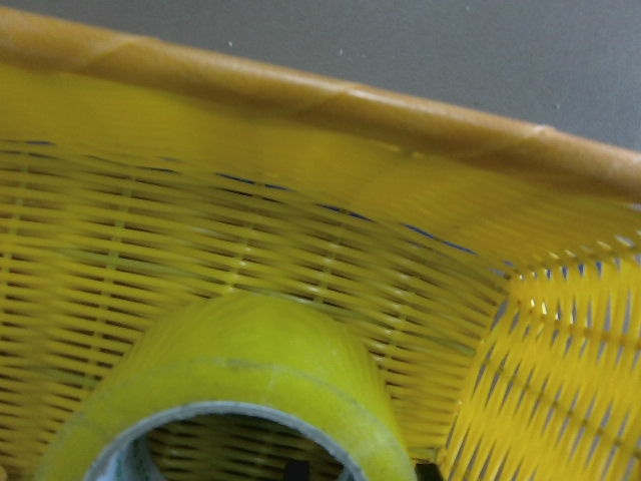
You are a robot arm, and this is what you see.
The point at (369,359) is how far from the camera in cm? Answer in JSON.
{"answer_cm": 16.1}
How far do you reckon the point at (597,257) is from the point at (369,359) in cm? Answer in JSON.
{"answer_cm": 7.8}
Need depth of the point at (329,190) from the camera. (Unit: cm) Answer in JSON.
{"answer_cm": 14.9}
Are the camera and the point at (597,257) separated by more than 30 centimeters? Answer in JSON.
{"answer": false}
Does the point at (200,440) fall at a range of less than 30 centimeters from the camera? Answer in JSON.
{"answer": true}
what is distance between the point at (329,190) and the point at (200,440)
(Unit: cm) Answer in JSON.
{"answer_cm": 10.5}
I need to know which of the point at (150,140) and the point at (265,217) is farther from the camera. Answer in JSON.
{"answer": "point at (265,217)"}
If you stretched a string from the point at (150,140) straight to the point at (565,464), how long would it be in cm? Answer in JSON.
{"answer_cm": 15.7}
